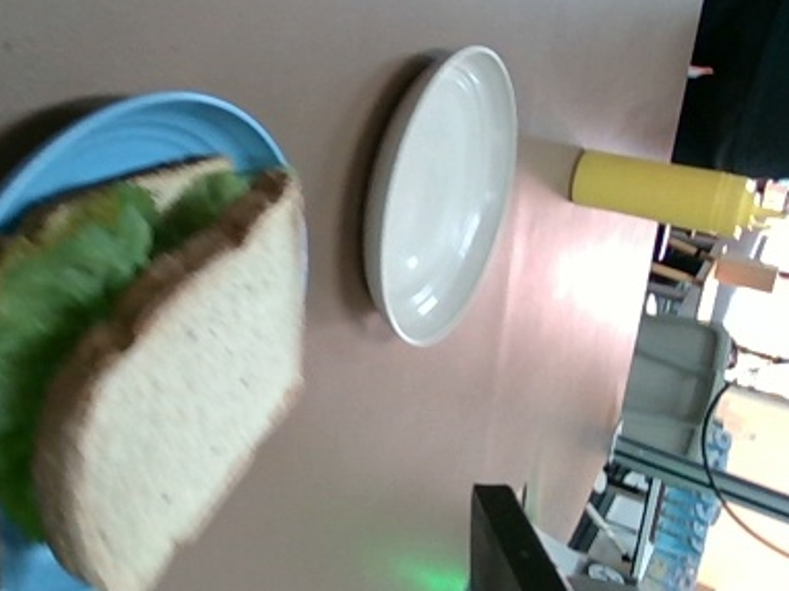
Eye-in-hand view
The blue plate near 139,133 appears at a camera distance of 12.1 inches.
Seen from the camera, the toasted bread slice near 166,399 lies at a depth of 10.6 inches.
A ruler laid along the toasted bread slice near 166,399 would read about 5.8 inches.
